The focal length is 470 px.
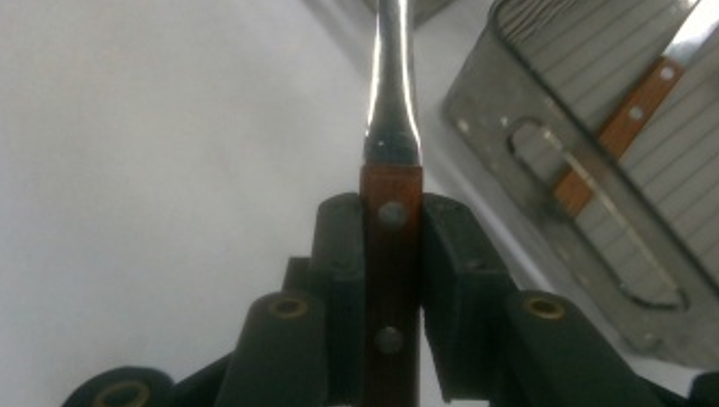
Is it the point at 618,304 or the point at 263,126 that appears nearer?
the point at 618,304

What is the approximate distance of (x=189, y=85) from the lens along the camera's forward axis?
220mm

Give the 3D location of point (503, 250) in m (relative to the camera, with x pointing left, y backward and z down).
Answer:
(-0.066, -0.217, 0.021)

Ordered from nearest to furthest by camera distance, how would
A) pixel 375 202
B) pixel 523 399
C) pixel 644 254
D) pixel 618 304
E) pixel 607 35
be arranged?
pixel 523 399 → pixel 375 202 → pixel 644 254 → pixel 618 304 → pixel 607 35

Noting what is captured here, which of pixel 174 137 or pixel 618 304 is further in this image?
pixel 174 137

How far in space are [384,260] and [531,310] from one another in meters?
0.03

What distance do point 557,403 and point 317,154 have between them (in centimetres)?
17.8

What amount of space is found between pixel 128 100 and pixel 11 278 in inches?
3.68

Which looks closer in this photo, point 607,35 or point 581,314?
point 581,314

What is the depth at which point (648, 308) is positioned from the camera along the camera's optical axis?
0.583 ft

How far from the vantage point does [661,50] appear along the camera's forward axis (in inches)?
9.36

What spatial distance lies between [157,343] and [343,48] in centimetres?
16.0

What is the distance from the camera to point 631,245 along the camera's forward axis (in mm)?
171

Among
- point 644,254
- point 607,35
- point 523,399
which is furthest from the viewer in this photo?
point 607,35

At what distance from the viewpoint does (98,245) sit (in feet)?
0.68

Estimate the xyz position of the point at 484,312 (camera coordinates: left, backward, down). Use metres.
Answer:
(-0.019, -0.073, 0.017)

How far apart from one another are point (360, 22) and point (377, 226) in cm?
17.2

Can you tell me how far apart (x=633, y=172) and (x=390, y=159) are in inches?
7.41

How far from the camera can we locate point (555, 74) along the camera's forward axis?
0.23 meters

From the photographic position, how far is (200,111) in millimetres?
219

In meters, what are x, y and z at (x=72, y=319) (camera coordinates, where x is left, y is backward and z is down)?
(0.124, -0.200, 0.050)

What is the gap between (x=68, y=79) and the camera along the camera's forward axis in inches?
8.54

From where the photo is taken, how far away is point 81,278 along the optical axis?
20.3 cm
